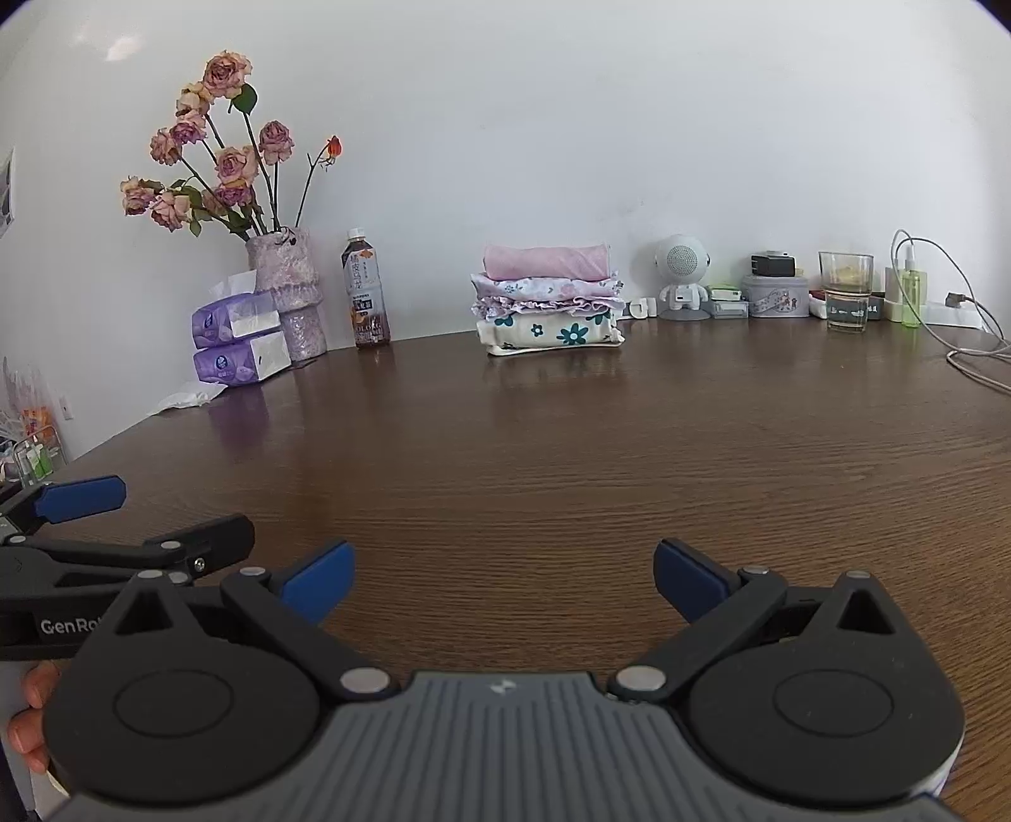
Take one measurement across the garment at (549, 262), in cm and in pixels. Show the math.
Real span ≈ 14.5 cm
Endpoints: (484, 264), (608, 262)
Span in pixels = √((608 - 484)² + (264 - 262)²) = 124 px
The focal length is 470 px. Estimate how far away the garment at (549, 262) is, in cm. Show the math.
Depth = focal length × real span / span in pixels = 470 × 14.5 / 124 = 55.0 cm
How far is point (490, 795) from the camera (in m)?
0.04
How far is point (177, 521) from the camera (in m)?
0.27
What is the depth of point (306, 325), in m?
0.79
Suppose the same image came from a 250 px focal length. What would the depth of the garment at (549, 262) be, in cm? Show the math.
Depth = focal length × real span / span in pixels = 250 × 14.5 / 124 = 29.2 cm
